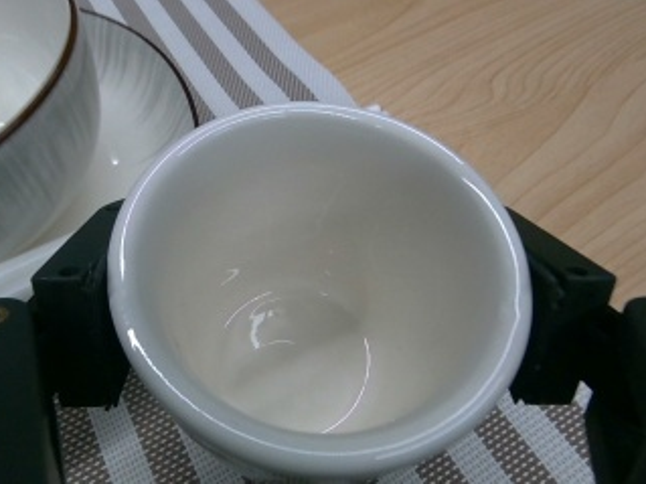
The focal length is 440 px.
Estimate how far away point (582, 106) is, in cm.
20.7
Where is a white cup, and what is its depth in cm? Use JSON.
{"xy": [320, 292], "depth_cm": 12.9}
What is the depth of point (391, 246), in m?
0.10
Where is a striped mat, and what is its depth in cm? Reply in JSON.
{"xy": [229, 59], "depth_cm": 22.2}
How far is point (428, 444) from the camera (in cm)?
6.2
